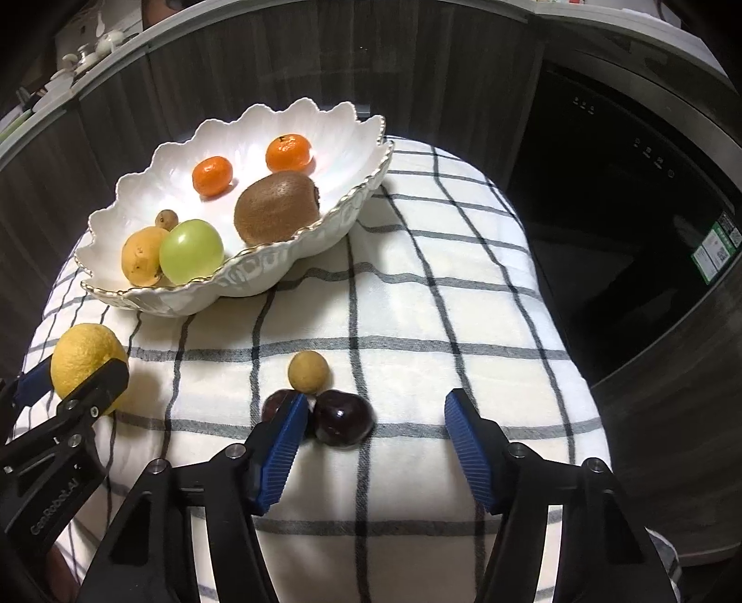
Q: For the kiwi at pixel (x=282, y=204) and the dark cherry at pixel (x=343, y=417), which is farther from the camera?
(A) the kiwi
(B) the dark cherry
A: (A)
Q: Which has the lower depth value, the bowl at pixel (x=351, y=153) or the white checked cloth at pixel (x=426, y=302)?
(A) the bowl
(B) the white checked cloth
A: (B)
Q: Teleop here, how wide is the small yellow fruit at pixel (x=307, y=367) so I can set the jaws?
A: 0.021 m
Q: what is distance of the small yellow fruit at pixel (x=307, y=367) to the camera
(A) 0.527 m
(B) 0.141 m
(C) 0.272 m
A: (B)
